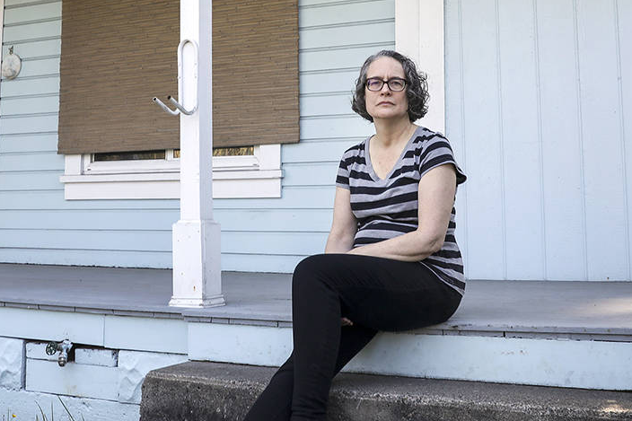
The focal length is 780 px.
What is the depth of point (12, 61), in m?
5.035
